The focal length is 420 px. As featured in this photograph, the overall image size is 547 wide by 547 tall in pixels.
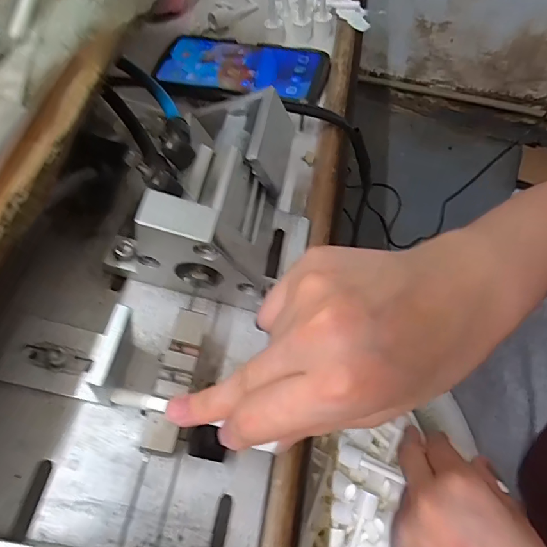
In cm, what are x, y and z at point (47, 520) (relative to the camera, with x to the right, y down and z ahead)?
(-10.5, 11.4, 19.4)

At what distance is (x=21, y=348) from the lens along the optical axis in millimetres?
216

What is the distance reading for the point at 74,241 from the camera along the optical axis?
0.841 feet

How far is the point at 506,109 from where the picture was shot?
1308mm

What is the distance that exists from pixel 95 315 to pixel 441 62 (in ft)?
4.696

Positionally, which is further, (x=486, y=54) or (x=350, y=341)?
(x=486, y=54)

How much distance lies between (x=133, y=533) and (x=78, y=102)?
0.685 ft

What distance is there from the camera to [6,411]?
8.16 inches

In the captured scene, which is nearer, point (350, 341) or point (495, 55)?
point (350, 341)

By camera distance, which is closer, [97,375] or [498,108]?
[97,375]

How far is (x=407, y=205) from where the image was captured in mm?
1433

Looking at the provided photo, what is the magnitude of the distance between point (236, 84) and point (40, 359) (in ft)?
0.990

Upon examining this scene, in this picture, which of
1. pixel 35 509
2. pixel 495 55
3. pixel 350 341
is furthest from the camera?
pixel 495 55

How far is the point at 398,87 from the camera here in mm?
1439

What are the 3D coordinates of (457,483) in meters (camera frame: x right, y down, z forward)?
(0.097, 0.110, 0.219)

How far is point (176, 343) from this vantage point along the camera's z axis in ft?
0.703

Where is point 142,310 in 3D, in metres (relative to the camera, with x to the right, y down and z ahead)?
(-0.077, 0.022, 0.247)

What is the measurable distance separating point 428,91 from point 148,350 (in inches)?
57.32

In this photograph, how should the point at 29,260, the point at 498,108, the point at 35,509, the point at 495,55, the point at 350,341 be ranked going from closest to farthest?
1. the point at 350,341
2. the point at 35,509
3. the point at 29,260
4. the point at 495,55
5. the point at 498,108

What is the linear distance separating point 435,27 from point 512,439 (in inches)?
49.70

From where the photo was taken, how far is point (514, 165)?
48.63 inches

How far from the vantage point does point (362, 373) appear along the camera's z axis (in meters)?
0.138
